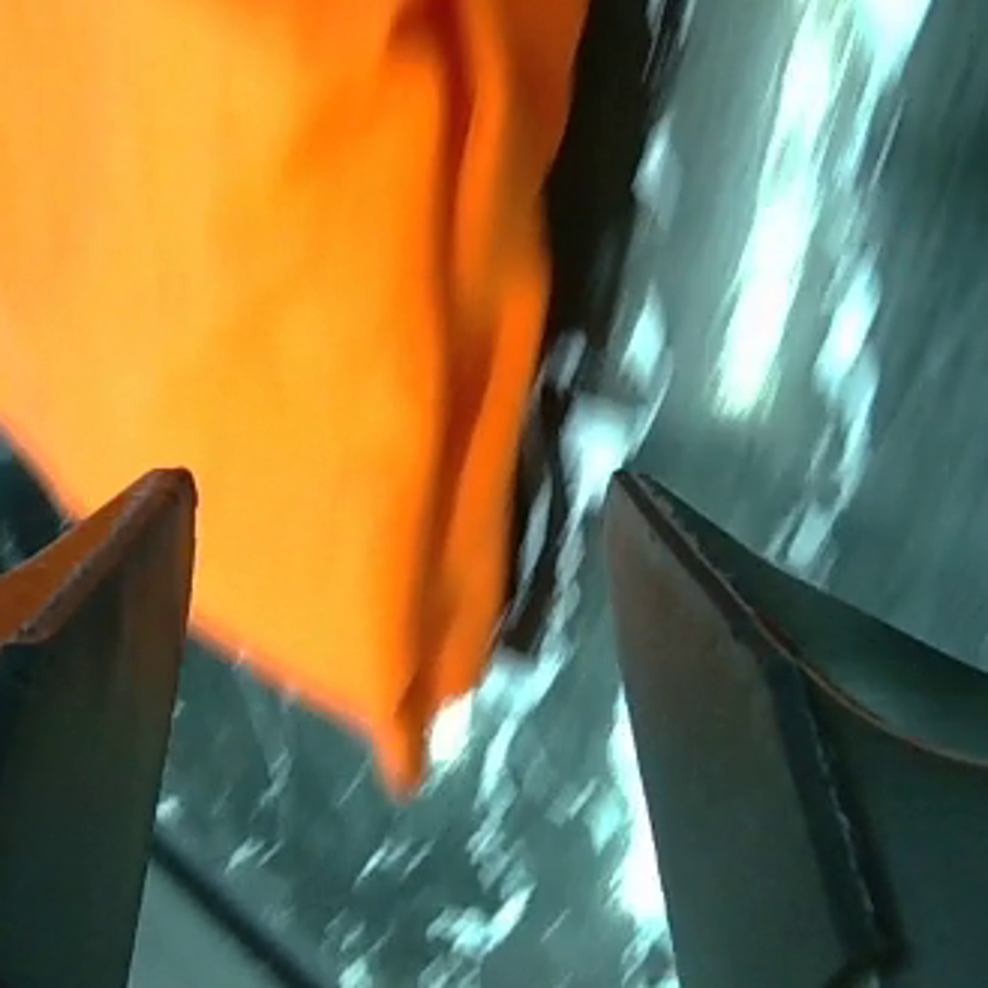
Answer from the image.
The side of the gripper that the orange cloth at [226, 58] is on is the left.
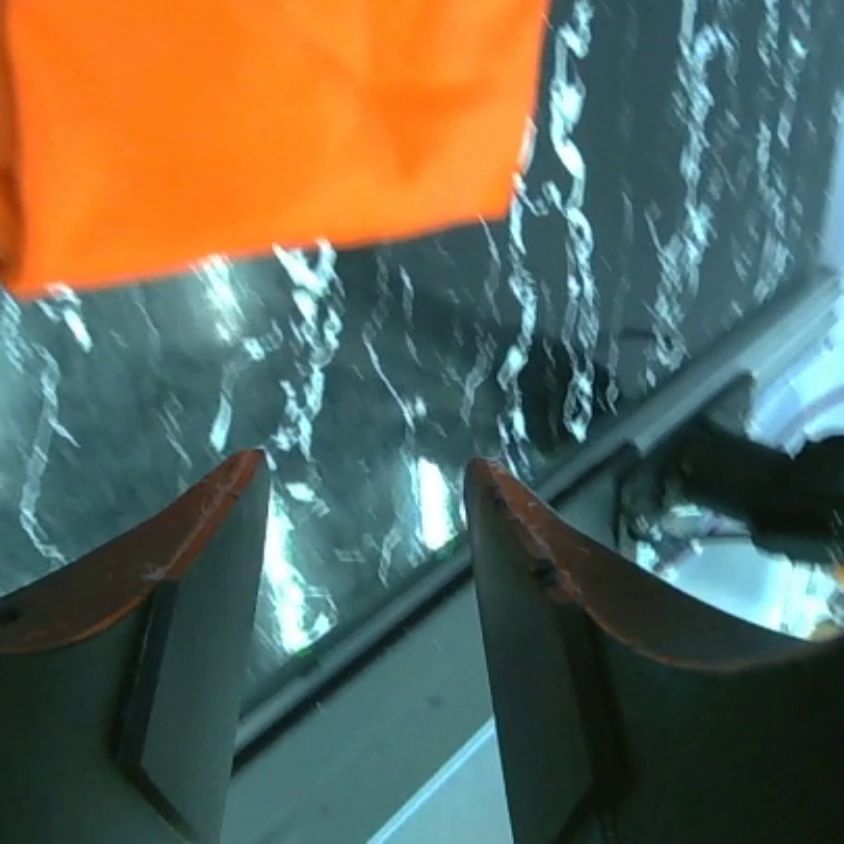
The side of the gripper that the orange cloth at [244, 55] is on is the left.
